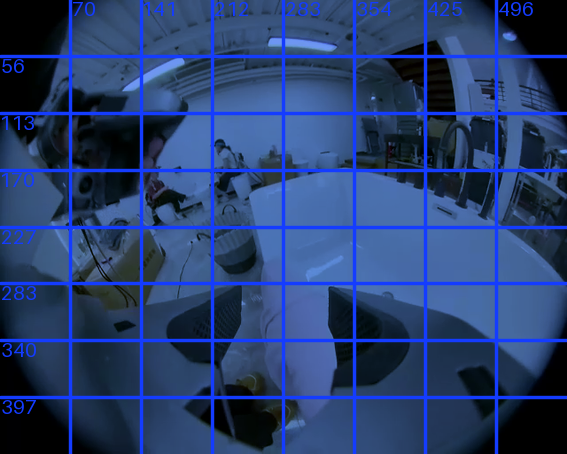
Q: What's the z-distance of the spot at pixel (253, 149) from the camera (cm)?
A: 283 cm.
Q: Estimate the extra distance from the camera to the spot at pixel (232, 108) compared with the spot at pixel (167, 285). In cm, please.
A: 131 cm.
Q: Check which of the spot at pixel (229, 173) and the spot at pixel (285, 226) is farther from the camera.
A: The spot at pixel (229, 173).
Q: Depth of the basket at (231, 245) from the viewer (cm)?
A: 79 cm.
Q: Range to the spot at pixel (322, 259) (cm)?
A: 85 cm.
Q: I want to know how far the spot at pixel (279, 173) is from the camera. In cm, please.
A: 247 cm.
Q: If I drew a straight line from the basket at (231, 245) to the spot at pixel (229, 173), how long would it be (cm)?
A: 213 cm.
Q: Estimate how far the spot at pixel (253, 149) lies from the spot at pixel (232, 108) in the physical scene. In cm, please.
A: 106 cm.
